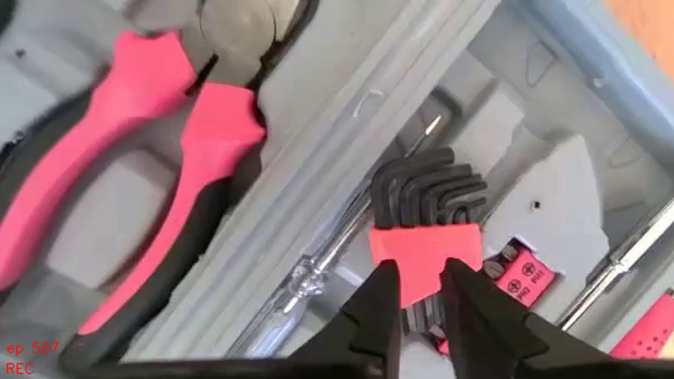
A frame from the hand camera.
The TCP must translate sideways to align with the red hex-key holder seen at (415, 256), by 0.1 inches to the left.
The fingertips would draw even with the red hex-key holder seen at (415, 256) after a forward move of 0.7 inches.
